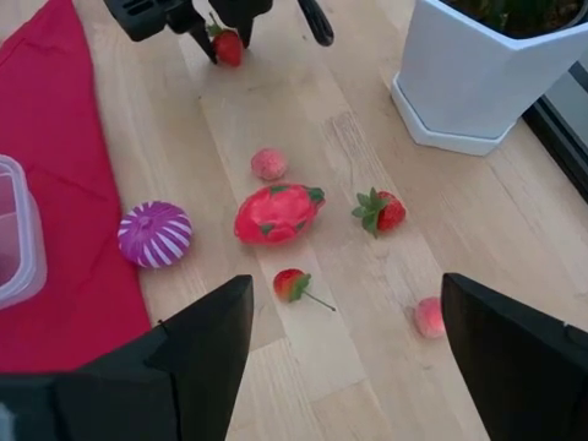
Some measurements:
If you stood where the camera is, facing the same way, which way, left or right, would you turn your head to look straight at the purple-white striped ball at (154, 232)?
(1) left (2) right
1

Rotate the picture so its right edge becomes the top. Is the red fruit at (381, 212) now below or above the pink ball at (270, 161)?
(1) below (2) above
2

If a flashlight at the purple-white striped ball at (154, 232) were aimed straight at the red fruit at (381, 212), which way across the photo would its beam point, right or left?
(1) left (2) right
2

